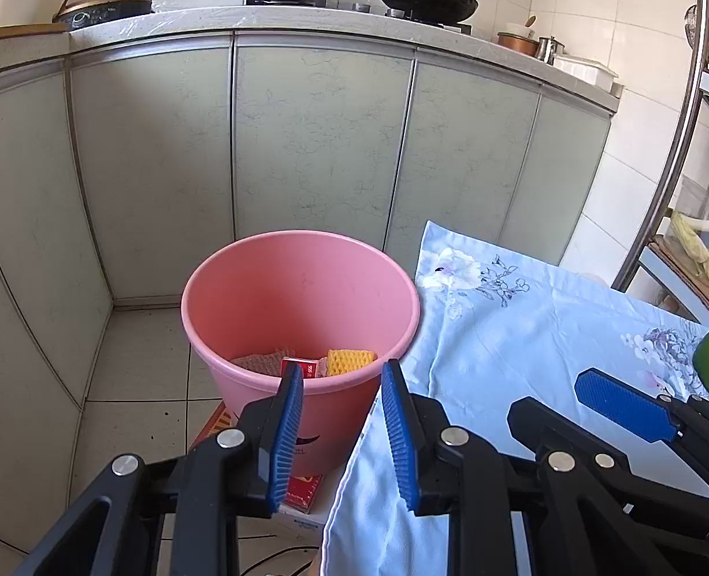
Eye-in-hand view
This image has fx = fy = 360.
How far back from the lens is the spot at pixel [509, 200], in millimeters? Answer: 990mm.
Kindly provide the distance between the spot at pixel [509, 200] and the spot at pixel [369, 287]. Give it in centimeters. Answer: 78.4cm.
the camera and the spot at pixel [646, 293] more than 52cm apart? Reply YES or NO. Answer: YES.
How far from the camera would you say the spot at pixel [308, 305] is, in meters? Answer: 0.461m.
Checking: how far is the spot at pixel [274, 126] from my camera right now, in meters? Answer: 0.696m.
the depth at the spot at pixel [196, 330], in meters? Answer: 0.291m.
